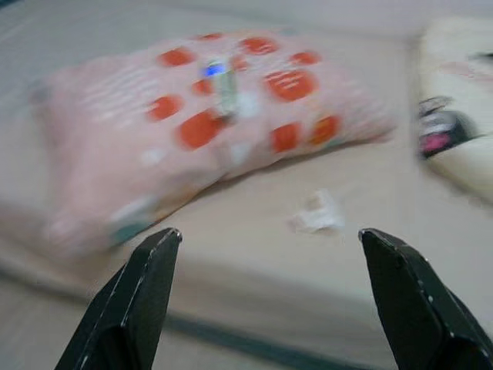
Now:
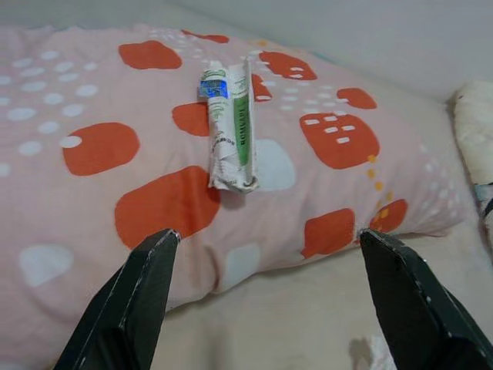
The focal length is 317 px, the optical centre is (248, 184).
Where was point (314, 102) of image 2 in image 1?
[275, 65]
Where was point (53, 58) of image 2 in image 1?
[132, 68]
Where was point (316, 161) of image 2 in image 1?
[274, 99]
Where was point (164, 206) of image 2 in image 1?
[197, 128]
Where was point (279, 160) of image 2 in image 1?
[251, 101]
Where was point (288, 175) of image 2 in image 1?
[257, 108]
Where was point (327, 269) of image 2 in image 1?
[299, 165]
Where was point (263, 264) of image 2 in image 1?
[250, 154]
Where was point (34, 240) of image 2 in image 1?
[147, 146]
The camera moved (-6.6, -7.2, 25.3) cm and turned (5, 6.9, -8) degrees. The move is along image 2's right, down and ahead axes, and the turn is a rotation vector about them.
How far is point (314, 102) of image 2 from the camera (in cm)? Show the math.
Match in image 1: (275, 65)
Lens distortion: small
Corrected for the turn = (275, 65) rotated by (-5, -6.9, 8) degrees = (250, 98)
Shift in x = 250 - 314 = -64 px
Pixels from centre = 250 - 248 = 2 px
Depth = (focal length * move right - pixels from centre * move ahead) / shift = (317 * (-6.6) - 2 * 25.3) / (-64) = (-2092.2 - 50.6) / (-64) = -2142.8 / (-64) = 33.5 cm
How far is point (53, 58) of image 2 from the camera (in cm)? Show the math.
Match in image 1: (132, 68)
Lens distortion: small
Corrected for the turn = (132, 68) rotated by (-5, -6.9, 8) degrees = (107, 76)
Shift in x = 107 - 53 = 54 px
Pixels from centre = 107 - 248 = -141 px
Depth = (focal length * move right - pixels from centre * move ahead) / shift = (317 * (-6.6) - (-141) * 25.3) / 54 = (-2092.2 - (-3567.3)) / 54 = 1475.1 / 54 = 27.3 cm
